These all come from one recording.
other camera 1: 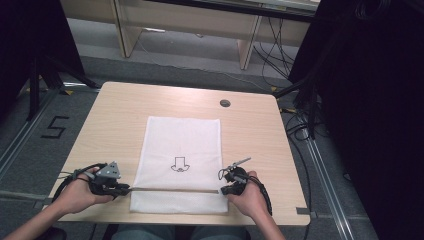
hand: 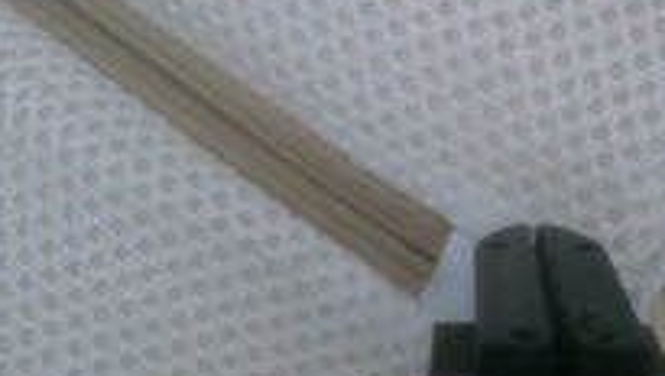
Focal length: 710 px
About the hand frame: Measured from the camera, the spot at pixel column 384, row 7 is 10.7cm away.
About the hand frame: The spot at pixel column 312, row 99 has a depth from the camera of 11.0cm.
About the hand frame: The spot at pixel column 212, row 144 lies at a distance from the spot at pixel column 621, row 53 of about 6.3cm.
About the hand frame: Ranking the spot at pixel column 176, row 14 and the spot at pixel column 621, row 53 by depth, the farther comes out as the spot at pixel column 176, row 14.
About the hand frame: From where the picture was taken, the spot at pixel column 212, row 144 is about 11.7cm away.
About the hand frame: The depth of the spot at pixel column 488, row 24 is 10.2cm.
